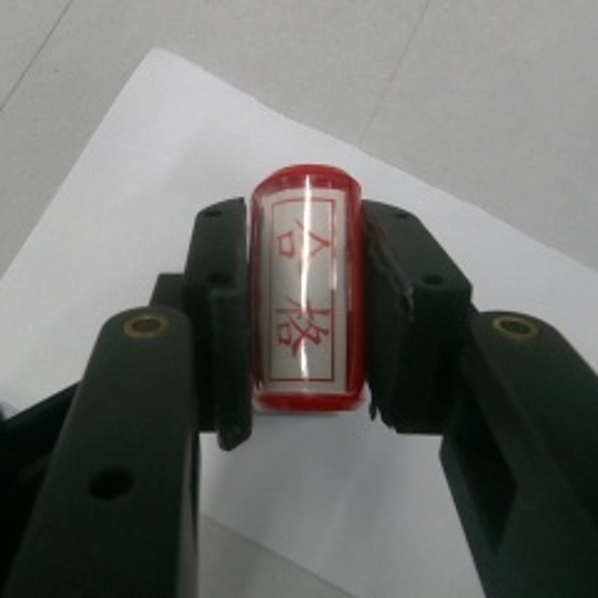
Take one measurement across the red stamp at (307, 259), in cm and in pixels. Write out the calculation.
Actual size: about 4.7 cm
Edges: (307, 165), (307, 412)
Apparent size = 412 - 165 = 247 px
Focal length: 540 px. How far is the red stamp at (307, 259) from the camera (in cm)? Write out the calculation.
Depth = focal length * actual size / apparent size = 540 * 4.7 / 247 = 10.3 cm
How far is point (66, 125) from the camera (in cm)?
14.6
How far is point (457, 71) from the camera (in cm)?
15.6
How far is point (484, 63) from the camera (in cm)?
15.7
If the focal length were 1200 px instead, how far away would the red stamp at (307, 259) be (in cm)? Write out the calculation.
Depth = focal length * actual size / apparent size = 1200 * 4.7 / 247 = 22.8 cm
